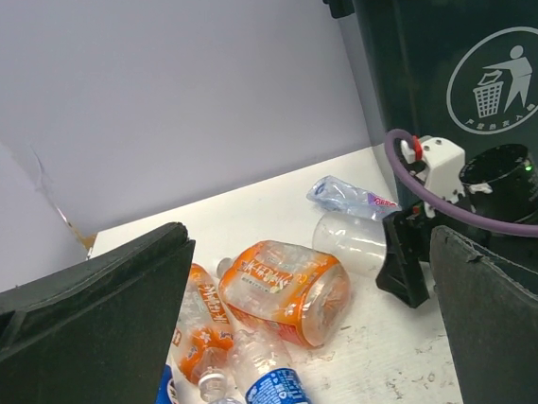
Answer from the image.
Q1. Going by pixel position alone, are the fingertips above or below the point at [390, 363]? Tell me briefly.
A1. The fingertips appear above the point at [390, 363] in the picture.

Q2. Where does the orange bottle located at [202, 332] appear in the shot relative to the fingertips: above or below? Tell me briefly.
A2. The orange bottle located at [202, 332] appears below the fingertips in the shot.

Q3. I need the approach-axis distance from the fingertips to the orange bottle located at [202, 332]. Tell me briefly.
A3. About 8.1 cm, forward only.

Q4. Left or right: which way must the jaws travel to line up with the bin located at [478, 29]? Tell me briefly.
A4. From what I can see, right.

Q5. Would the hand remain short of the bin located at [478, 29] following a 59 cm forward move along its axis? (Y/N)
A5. N

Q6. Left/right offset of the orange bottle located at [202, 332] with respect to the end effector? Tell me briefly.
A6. Close to 13.2 cm left.

